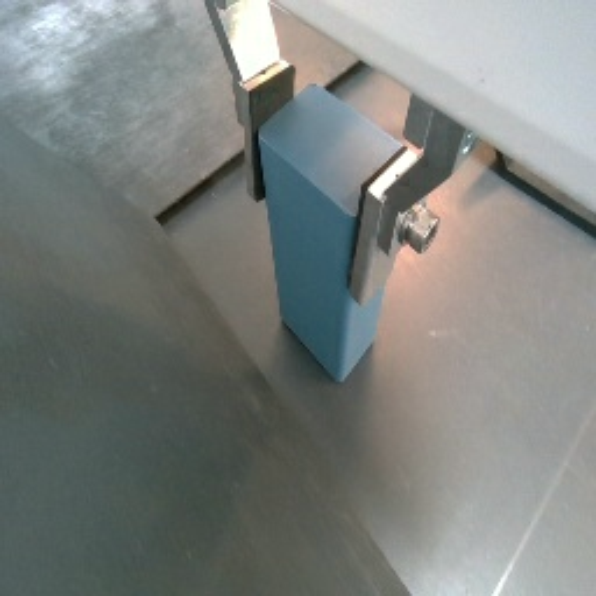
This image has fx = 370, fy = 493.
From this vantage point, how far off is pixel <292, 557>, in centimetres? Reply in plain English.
Measured from the camera, pixel <292, 557> is 12.4 cm away.

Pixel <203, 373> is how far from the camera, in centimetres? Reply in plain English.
The distance between the lens and pixel <203, 373> is 16.6 cm.

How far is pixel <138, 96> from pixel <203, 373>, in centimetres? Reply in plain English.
Pixel <138, 96> and pixel <203, 373> are 17.1 cm apart.

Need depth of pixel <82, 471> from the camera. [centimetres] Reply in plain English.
The z-distance from the camera to pixel <82, 471> is 10.0 cm.

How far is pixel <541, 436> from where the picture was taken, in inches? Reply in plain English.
Pixel <541, 436> sits 7.1 in from the camera.

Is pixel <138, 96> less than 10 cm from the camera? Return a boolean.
false

